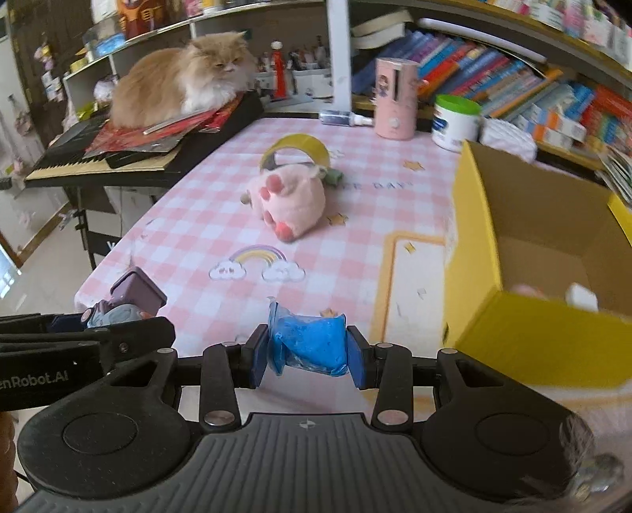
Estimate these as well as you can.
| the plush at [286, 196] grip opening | 90 mm |
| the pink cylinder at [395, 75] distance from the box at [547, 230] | 367 mm |
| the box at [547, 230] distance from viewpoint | 292 mm |
